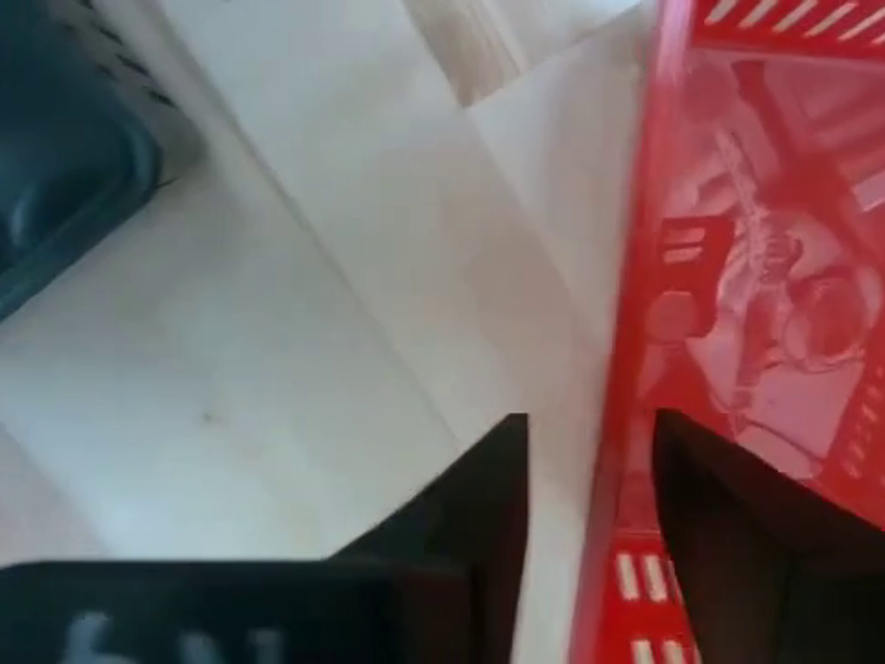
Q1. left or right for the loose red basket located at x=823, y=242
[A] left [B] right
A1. B

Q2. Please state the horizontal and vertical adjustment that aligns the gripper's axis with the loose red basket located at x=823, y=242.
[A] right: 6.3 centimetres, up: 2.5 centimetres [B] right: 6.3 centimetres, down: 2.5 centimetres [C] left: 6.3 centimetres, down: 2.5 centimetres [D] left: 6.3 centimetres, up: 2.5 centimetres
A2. A

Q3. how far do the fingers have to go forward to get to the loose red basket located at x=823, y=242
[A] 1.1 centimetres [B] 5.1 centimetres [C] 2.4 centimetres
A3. B

